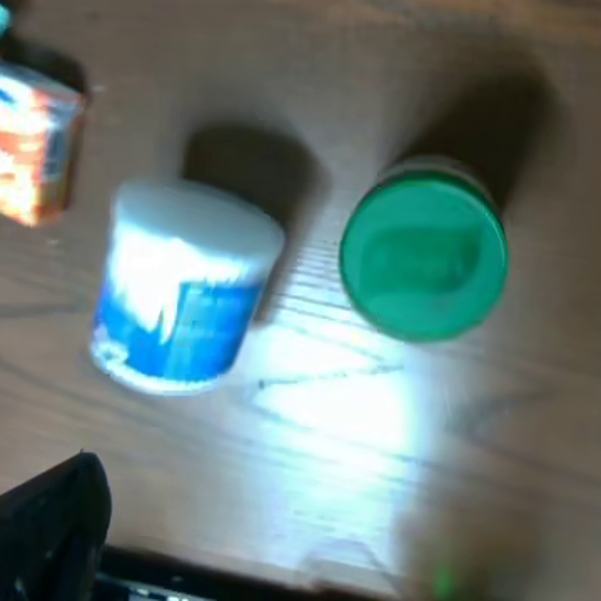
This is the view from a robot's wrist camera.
**Question:** A pointer held at the orange printed packet at x=15, y=109 should indicate the green Knorr lid at x=423, y=244. Which way in the image does it aim horizontally, left or right? Return JSON.
**Answer:** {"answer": "right"}

**Question:** Taking x to grow rightward, would the offset dx = x_centre - x_object for the orange printed packet at x=15, y=109 be negative or positive? Return JSON.
**Answer:** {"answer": "positive"}

